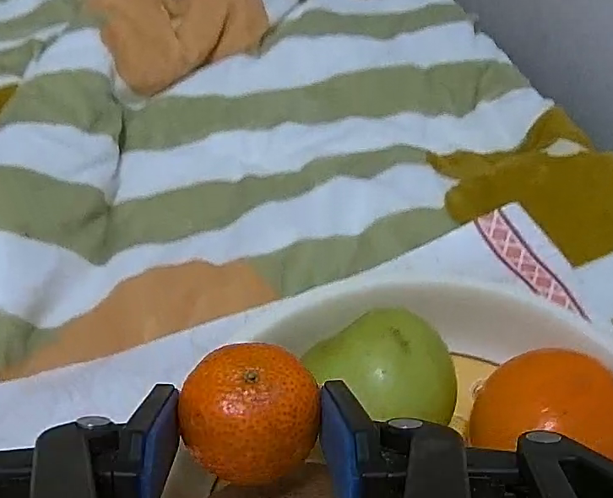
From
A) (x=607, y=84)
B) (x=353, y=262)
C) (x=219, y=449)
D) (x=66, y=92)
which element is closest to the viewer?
(x=219, y=449)

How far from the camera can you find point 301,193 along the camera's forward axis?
0.538m

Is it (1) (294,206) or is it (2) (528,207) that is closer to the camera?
(2) (528,207)

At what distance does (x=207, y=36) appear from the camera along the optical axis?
697 millimetres

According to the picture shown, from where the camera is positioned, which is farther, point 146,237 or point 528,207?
point 146,237

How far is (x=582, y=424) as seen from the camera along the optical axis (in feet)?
0.609

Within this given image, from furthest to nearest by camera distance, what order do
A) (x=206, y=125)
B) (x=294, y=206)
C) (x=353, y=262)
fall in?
1. (x=206, y=125)
2. (x=294, y=206)
3. (x=353, y=262)

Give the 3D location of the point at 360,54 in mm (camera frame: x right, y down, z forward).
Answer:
(65, -226, 710)

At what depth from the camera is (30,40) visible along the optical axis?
66.3 cm

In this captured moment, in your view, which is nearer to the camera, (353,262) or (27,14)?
(353,262)

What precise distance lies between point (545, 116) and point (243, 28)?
0.362 metres

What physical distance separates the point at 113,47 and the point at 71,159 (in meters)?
0.164

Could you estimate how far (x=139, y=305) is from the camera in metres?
0.440

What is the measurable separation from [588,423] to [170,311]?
0.307 metres

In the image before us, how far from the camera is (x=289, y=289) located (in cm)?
43.7

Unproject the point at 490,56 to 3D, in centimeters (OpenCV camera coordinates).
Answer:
(23.0, -23.5, 73.0)

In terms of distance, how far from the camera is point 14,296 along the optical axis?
1.391ft

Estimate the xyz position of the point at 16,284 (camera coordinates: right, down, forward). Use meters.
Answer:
(-0.212, 0.026, 0.428)

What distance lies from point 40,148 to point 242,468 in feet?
1.497

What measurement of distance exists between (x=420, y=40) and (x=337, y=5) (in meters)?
0.130

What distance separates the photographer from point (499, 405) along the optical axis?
19.6cm

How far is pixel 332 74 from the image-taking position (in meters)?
0.687

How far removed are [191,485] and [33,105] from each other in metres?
0.483
